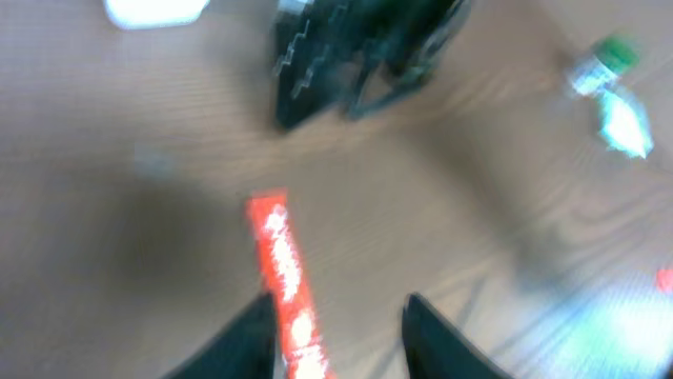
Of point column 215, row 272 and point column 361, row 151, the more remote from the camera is point column 361, row 151.
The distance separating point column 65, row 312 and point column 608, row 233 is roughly sixty-three centimetres.
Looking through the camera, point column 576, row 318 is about thirty-eight centimetres away.
